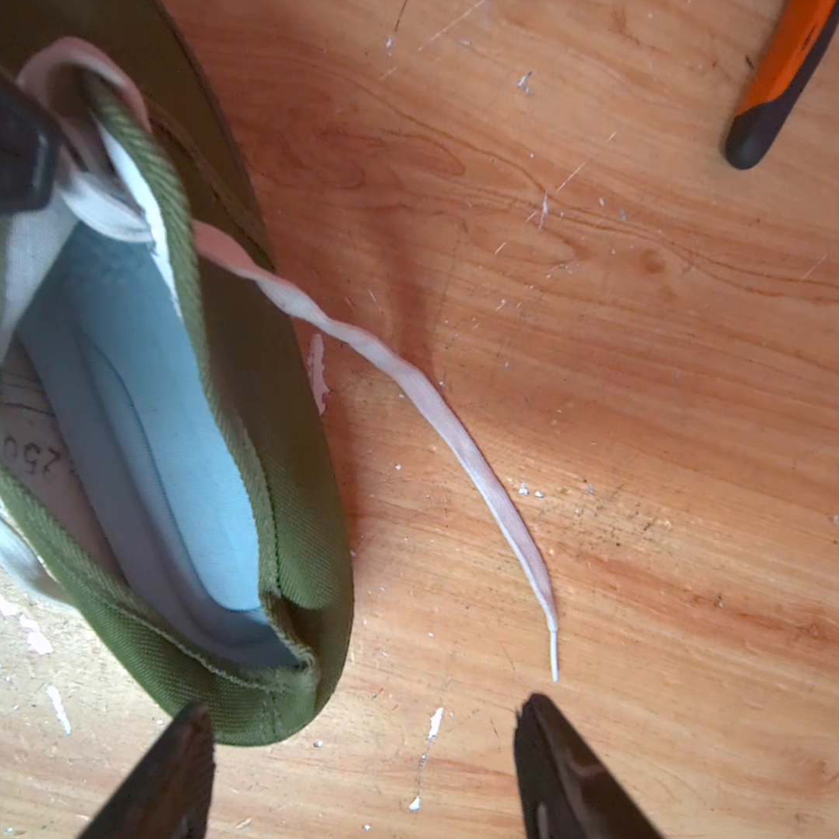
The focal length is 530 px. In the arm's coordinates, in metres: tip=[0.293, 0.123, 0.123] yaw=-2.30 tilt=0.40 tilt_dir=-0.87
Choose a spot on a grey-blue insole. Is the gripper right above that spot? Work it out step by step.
Grey-blue insole: pixel (160, 460)
Going straight down, the gripper lands at: (356, 547)
Error right in the picture ≈ -0.066 m
Error up in the picture ≈ 0.035 m
Picture right, in the arm's axes = (cos(yaw), sin(yaw)) = (cos(-2.30), sin(-2.30)) = (-0.666, -0.746)
Picture up, in the arm's axes = (-sin(yaw), cos(yaw)) = (0.746, -0.666)
Move = error right * picture right + error up * picture up = -0.066 * (-0.666, -0.746) + 0.035 * (0.746, -0.666) = (0.070, 0.026) m
Target = tip + move = (0.293, 0.123) + (0.070, 0.026) = (0.363, 0.149) m
Length of the move = sqrt(0.070^2 + 0.026^2) = 0.075 m
Lined up (within 0.02 m)? 0.075 >= 0.02, so no
